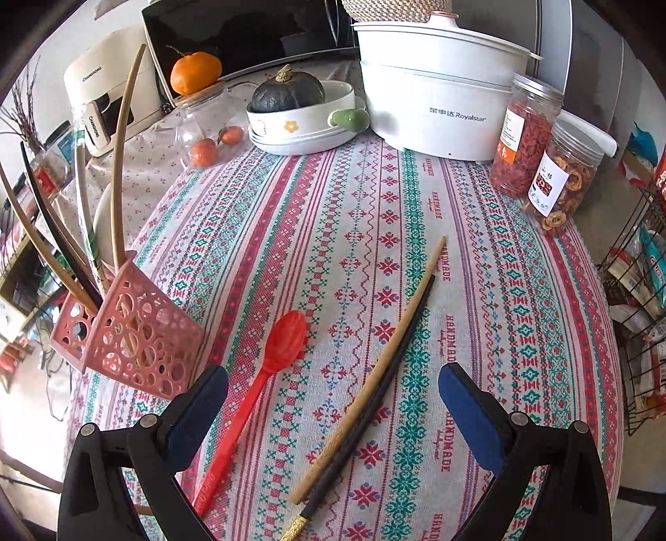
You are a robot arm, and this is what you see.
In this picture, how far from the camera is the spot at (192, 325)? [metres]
That's 0.175 metres.

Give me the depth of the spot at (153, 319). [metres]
Around 0.134 metres.

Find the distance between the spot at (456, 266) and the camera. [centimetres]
Its depth is about 19.5 centimetres.

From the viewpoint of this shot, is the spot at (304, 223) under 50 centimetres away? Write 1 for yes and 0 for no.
1

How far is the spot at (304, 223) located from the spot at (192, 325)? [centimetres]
They're about 13.8 centimetres apart.

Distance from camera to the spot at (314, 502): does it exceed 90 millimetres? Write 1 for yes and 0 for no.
1

